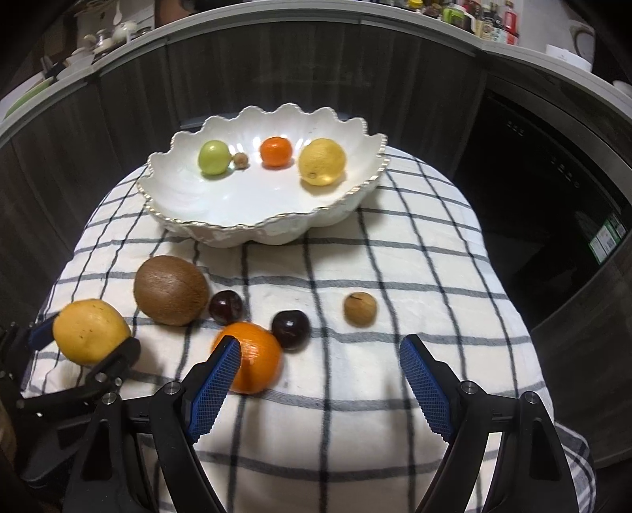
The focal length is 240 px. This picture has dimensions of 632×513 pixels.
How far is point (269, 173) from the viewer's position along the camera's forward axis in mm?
298

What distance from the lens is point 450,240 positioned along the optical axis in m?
0.252

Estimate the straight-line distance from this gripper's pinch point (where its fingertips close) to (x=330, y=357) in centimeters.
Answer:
5.0

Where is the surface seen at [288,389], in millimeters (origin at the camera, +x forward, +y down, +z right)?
(155, 82, -22)

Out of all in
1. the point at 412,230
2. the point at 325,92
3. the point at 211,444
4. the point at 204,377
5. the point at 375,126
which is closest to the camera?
the point at 204,377

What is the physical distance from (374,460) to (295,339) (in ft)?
0.340

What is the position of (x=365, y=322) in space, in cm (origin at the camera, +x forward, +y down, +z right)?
(17.9, 3.9, 3.4)

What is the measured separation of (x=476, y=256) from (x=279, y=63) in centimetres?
71.0

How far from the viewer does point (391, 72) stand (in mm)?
507

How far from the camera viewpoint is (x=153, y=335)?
0.549ft

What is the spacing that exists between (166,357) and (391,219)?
265mm

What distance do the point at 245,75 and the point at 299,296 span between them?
0.724 meters

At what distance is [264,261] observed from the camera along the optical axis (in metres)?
0.222

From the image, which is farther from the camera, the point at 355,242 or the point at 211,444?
the point at 355,242

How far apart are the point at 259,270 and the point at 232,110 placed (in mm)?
702

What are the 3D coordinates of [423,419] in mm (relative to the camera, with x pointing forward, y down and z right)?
(141, 107, 75)

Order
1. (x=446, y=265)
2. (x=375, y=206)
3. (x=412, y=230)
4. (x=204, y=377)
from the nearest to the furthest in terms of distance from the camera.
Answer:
(x=204, y=377) → (x=446, y=265) → (x=412, y=230) → (x=375, y=206)

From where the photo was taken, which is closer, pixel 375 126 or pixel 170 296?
pixel 170 296

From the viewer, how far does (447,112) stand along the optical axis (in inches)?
22.75

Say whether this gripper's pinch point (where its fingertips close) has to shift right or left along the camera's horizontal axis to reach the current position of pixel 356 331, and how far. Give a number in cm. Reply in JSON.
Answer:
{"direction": "right", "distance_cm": 2.7}

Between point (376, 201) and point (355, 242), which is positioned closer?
point (355, 242)

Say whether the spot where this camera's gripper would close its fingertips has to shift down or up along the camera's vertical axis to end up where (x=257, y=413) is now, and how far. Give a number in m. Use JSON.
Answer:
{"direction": "down", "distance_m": 0.060}

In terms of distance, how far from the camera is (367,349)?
175 millimetres

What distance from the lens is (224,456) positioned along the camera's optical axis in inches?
4.69

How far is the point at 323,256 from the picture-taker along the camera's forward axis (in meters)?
0.229

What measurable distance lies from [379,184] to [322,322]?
213 mm

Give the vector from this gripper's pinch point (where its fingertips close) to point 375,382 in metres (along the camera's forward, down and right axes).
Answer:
(0.030, 0.044, 0.039)
